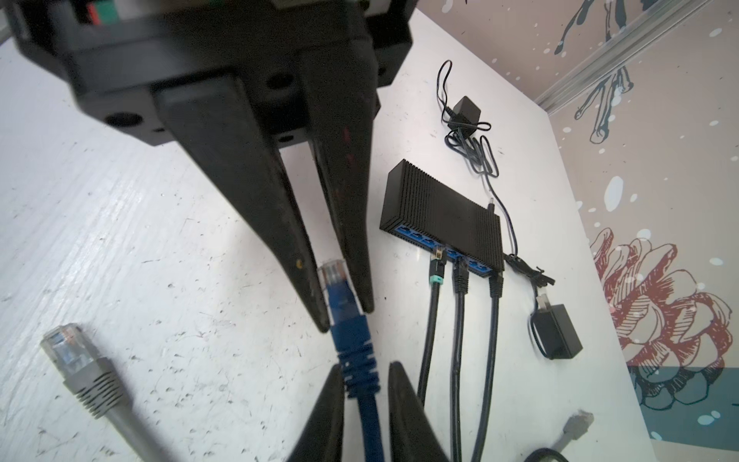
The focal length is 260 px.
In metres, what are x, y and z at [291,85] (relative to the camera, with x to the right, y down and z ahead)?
(-0.023, -0.040, 0.078)

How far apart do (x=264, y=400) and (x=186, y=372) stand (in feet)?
0.153

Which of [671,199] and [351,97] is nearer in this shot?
[351,97]

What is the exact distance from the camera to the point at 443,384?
221mm

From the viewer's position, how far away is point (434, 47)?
0.448m

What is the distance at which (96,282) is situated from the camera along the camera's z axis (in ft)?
0.459

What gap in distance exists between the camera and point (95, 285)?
5.48 inches

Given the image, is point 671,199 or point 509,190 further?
point 671,199

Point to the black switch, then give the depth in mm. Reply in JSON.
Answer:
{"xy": [443, 216], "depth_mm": 259}

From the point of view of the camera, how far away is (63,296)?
132 millimetres

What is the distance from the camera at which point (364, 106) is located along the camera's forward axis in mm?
73

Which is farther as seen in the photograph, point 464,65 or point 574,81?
point 574,81

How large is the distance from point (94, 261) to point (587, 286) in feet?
1.859

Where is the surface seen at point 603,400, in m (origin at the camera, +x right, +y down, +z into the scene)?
(0.295, 0.204, 0.324)

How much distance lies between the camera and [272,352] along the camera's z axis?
168 mm

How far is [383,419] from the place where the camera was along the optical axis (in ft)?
0.614

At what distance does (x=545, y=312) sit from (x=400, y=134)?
0.846ft

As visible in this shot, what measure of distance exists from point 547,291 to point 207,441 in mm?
390
